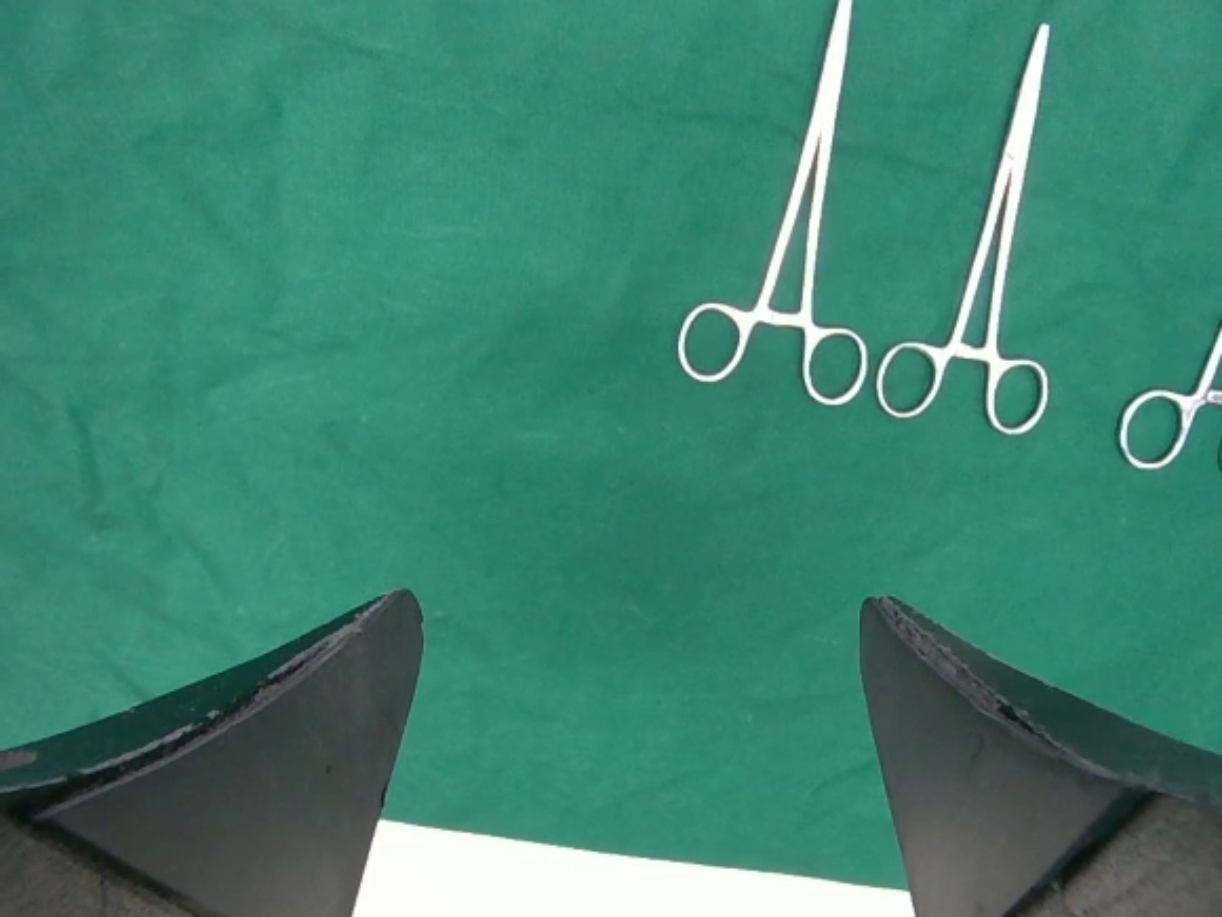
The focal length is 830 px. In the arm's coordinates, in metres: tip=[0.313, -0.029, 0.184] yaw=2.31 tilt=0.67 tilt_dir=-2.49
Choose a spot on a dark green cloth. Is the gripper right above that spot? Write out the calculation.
Dark green cloth: at (359, 264)
Spot straight below the gripper: (631, 465)
Error right in the image: about -0.095 m
Error up in the image: about 0.071 m
Image right, in the arm's axes = (cos(yaw), sin(yaw)) = (cos(2.31), sin(2.31)) = (-0.674, 0.739)
Image up, in the arm's axes = (-sin(yaw), cos(yaw)) = (-0.739, -0.674)
Move = error right * image right + error up * image up = -0.095 * (-0.674, 0.739) + 0.071 * (-0.739, -0.674) = (0.012, -0.118) m
New position = tip + move = (0.313, -0.029) + (0.012, -0.118) = (0.325, -0.147) m
Distance to move = sqrt(0.012^2 + (-0.118)^2) = 0.119 m
Lined up (within 0.02 m)? 0.119 >= 0.02, so no
